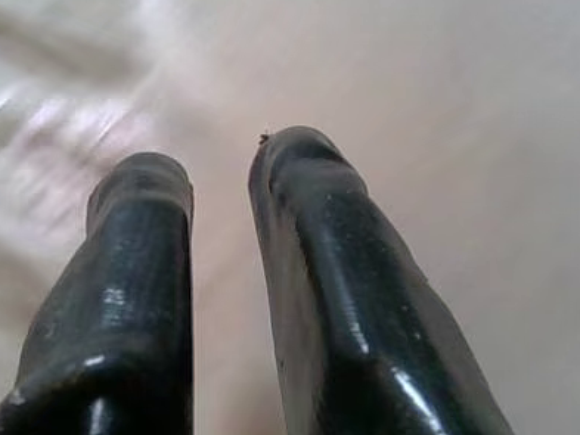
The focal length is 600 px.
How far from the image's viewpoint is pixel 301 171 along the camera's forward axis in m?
0.080

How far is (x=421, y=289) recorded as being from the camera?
2.55 inches

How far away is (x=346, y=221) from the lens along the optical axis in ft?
0.221

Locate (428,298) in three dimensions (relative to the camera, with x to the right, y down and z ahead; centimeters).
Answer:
(1.5, 0.9, 6.5)

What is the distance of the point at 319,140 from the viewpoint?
9.3cm

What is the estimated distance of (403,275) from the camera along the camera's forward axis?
6.4 centimetres

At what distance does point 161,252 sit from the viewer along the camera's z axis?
63 millimetres

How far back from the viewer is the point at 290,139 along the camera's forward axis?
0.093 metres

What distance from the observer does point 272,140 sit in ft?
0.317

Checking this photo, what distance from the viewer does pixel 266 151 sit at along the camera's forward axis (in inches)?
3.73
